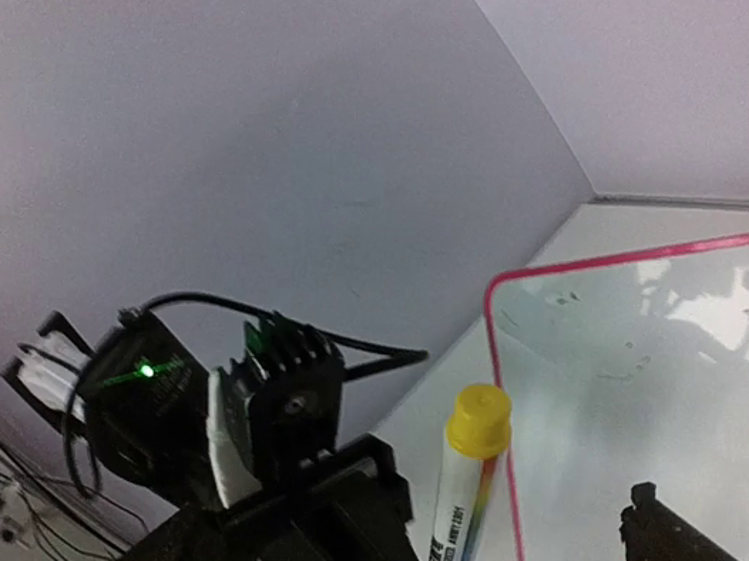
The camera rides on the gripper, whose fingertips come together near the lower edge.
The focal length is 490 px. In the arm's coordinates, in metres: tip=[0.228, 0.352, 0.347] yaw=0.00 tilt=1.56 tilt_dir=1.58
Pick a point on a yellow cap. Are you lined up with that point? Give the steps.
Yellow cap: pixel (480, 420)
Spot straight below the gripper: (448, 550)
Offset right in the picture ≈ 0.026 m
Offset up in the picture ≈ -0.001 m
Picture right, in the arm's axes = (cos(yaw), sin(yaw)) = (cos(0.00), sin(0.00)) = (1.000, 0.000)
Picture up, in the arm's axes = (-sin(yaw), cos(yaw)) = (0.000, 1.000)
Move = offset right × picture right + offset up × picture up = 0.026 × (1.000, 0.000) + (-0.001) × (0.000, 1.000) = (0.026, -0.001) m
New position = tip + move = (0.228, 0.352) + (0.026, -0.001) = (0.254, 0.351) m
Length of the move = √(0.026² + (-0.001)²) = 0.026 m
Lined up (within 0.02 m)? 0.026 ≥ 0.02, so no
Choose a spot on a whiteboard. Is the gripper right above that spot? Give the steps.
Whiteboard: pixel (708, 370)
Spot straight below the gripper: (448, 550)
Offset right in the picture ≈ 0.094 m
Offset up in the picture ≈ 0.126 m
Picture right, in the arm's axes = (cos(yaw), sin(yaw)) = (cos(0.00), sin(0.00)) = (1.000, 0.000)
Picture up, in the arm's axes = (-sin(yaw), cos(yaw)) = (0.000, 1.000)
Move = offset right × picture right + offset up × picture up = 0.094 × (1.000, 0.000) + 0.126 × (0.000, 1.000) = (0.094, 0.126) m
New position = tip + move = (0.228, 0.352) + (0.094, 0.126) = (0.322, 0.478) m
Length of the move = √(0.094² + 0.126²) = 0.157 m
Lined up (within 0.02 m)? 0.157 ≥ 0.02, so no
